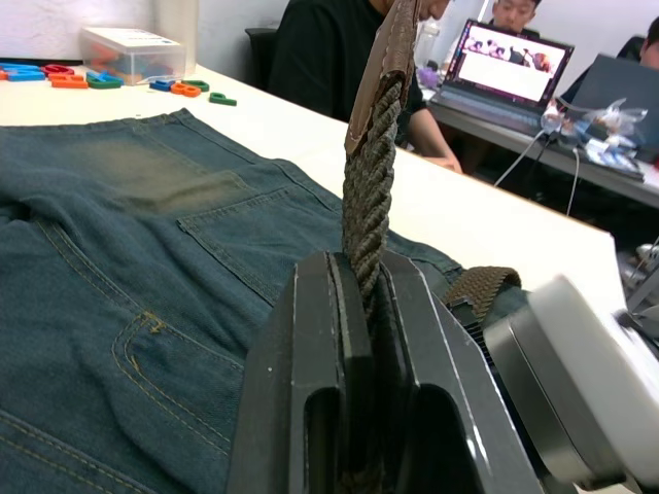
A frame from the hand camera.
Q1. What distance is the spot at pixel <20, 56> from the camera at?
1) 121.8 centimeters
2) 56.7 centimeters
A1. 2

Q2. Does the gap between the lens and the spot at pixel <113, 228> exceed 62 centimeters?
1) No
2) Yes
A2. 1

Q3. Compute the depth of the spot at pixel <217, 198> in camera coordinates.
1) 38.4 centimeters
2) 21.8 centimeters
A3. 1

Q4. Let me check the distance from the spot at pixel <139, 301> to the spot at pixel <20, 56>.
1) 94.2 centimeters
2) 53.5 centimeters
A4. 2

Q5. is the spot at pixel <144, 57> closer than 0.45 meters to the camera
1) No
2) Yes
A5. 1

